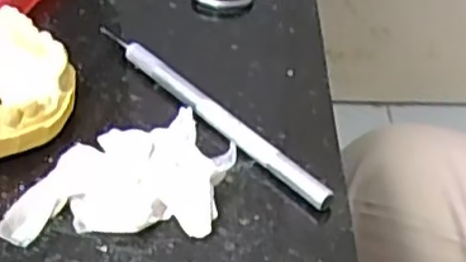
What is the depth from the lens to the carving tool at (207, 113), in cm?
30.1
